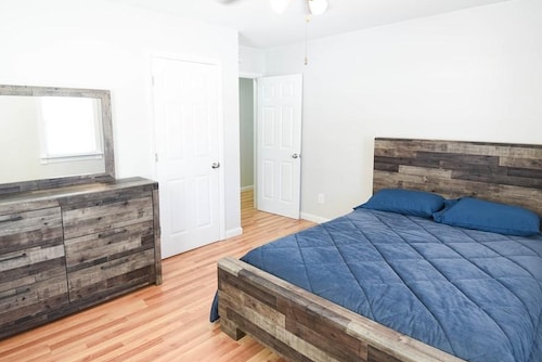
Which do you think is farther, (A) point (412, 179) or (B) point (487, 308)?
(A) point (412, 179)

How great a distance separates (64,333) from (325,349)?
1772mm

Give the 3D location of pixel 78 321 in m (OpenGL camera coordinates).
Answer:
(-1.40, -1.01, -2.32)

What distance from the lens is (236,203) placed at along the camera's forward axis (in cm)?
394

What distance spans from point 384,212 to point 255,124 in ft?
8.10

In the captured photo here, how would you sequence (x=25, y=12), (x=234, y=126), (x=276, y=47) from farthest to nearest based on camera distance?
(x=276, y=47)
(x=234, y=126)
(x=25, y=12)

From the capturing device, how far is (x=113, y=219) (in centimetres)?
247

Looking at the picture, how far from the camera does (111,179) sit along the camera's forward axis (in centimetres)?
275

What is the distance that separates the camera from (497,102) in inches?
117

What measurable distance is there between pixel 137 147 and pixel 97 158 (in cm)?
38

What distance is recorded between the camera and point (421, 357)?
1.39m

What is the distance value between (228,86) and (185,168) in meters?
1.05

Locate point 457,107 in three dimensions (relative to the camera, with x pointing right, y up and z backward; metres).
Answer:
(1.78, 0.71, -3.17)

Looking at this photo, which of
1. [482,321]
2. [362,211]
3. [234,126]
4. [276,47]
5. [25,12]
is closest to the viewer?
[482,321]

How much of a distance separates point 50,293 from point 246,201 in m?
3.50

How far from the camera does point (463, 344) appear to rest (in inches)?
56.1

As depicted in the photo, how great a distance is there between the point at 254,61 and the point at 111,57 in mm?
2270

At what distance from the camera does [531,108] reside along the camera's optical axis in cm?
282

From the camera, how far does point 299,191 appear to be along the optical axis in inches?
179

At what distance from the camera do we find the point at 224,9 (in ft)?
9.18

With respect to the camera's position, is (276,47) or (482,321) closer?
(482,321)

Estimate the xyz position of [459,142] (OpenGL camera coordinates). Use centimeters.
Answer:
(175, 37, -313)
